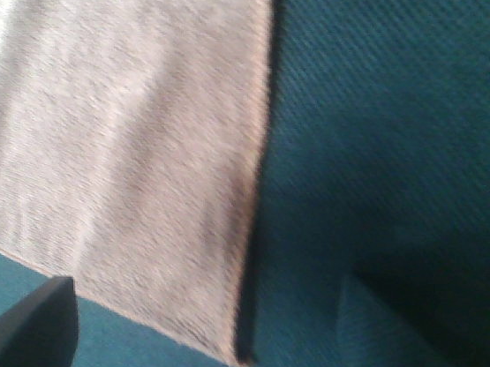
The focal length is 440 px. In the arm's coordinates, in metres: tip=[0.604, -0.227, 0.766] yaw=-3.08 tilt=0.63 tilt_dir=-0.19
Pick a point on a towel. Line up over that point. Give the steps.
Towel: at (102, 145)
Spot straight below the gripper: (242, 282)
Gap right in the picture ≈ -0.057 m
Gap up in the picture ≈ 0.039 m
Picture right, in the arm's axes = (cos(yaw), sin(yaw)) = (cos(-3.08), sin(-3.08)) = (-0.998, -0.062)
Picture up, in the arm's axes = (-sin(yaw), cos(yaw)) = (0.062, -0.998)
Move = gap right · picture right + gap up · picture up = -0.057 · (-0.998, -0.062) + 0.039 · (0.062, -0.998) = (0.059, -0.035) m
Goal = tip + move = (0.604, -0.227) + (0.059, -0.035) = (0.663, -0.262) m
Length of the move = √(0.059² + (-0.035)²) = 0.069 m
Lined up already (within 0.02 m)? 0.069 ≥ 0.02, so no
